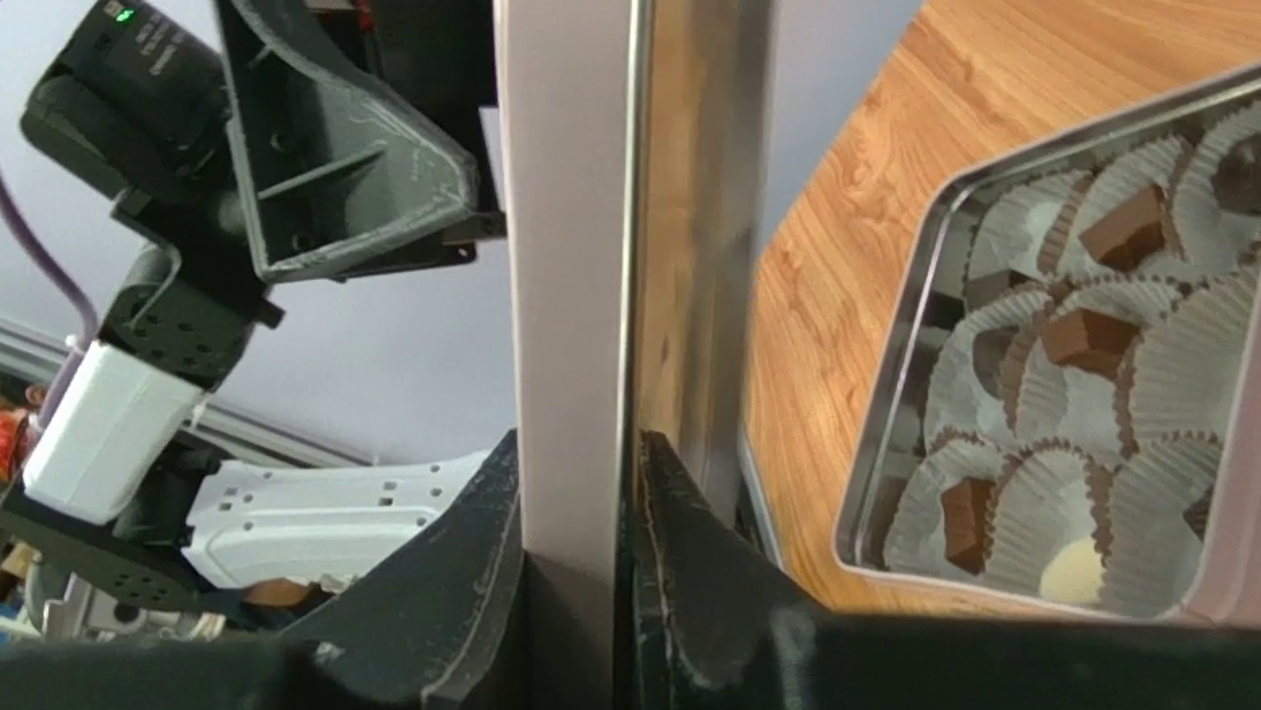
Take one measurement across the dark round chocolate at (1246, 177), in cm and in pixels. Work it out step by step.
Real size ≈ 2.7 cm
Edge pixels: (1242, 214), (1251, 136)
Apparent size = √((1251 − 1242)² + (214 − 136)²) = 79 px
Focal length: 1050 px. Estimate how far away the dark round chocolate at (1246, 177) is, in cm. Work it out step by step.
Distance = focal length × real size / apparent size = 1050 × 2.7 / 79 = 35.9 cm
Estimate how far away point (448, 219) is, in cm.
25.0
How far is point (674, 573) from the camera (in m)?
0.090
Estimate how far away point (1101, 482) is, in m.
0.346
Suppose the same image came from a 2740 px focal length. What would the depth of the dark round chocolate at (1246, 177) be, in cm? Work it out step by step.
Distance = focal length × real size / apparent size = 2740 × 2.7 / 79 = 93.6 cm
